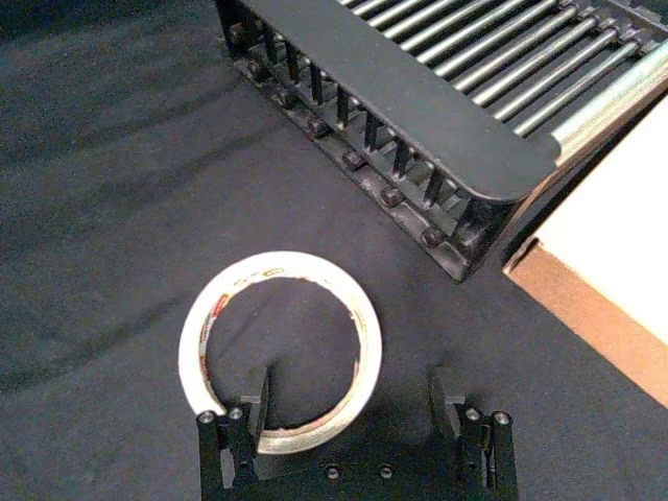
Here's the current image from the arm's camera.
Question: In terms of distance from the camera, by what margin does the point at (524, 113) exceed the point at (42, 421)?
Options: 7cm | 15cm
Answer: 7cm

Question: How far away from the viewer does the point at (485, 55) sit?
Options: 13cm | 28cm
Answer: 28cm

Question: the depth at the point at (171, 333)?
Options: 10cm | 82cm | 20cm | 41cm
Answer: 20cm

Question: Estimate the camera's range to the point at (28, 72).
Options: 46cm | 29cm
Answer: 29cm

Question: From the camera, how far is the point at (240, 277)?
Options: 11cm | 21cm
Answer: 21cm

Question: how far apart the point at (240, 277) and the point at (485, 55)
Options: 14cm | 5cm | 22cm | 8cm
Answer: 22cm

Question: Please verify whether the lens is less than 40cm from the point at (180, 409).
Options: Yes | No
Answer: Yes

